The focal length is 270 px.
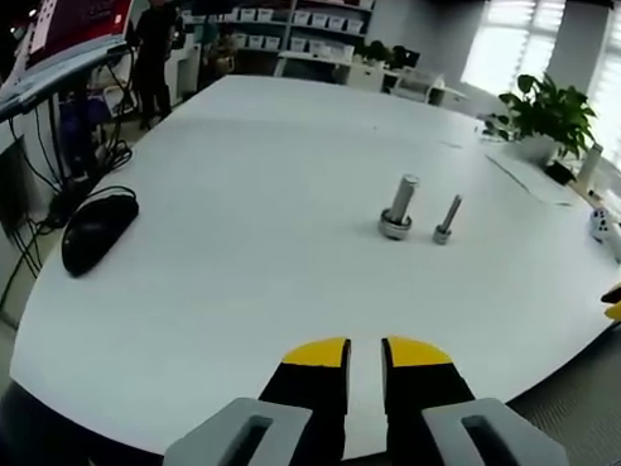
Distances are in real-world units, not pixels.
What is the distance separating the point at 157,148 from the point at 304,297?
1.206ft

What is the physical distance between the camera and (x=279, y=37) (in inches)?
178.03

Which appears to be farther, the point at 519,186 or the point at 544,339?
the point at 519,186

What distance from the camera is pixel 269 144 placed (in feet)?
1.42

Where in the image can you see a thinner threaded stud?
(446, 219)

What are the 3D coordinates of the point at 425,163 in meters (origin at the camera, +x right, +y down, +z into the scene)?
(0.217, -0.133, 0.463)

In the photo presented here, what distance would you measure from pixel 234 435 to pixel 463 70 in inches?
218.66

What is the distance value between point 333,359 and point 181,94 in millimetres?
4470

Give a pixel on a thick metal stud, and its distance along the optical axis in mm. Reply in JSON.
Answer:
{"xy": [398, 205], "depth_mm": 264}

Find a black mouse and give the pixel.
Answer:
[99, 231]

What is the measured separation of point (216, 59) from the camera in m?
3.59

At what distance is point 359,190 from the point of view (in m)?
0.35

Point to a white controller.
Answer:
(607, 225)

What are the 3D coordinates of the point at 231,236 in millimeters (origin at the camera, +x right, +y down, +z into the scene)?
(-78, 4, 257)

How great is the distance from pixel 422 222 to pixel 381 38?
5948 mm

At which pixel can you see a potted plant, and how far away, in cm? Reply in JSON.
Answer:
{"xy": [548, 109], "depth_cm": 60.5}

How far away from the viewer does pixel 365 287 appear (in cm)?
22.7

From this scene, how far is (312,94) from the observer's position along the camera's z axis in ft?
2.59

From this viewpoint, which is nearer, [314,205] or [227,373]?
[227,373]

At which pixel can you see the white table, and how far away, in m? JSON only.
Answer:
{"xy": [232, 254], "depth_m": 0.240}

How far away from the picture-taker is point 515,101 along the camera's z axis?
2.123 feet

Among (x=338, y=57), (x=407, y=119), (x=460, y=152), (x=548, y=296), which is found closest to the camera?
(x=548, y=296)

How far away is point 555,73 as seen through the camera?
6.272ft
